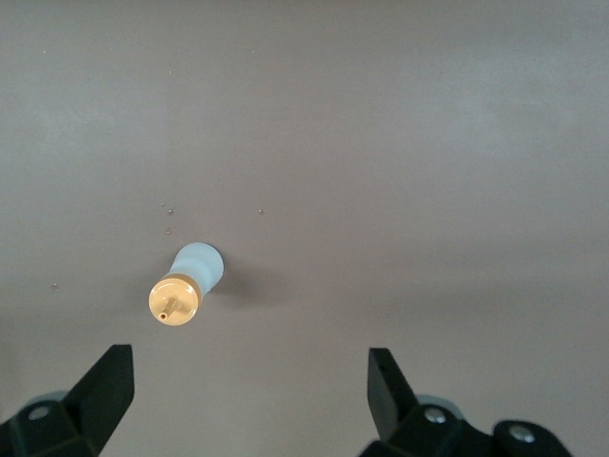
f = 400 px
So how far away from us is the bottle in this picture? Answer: About 0.488m
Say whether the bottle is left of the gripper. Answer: Yep
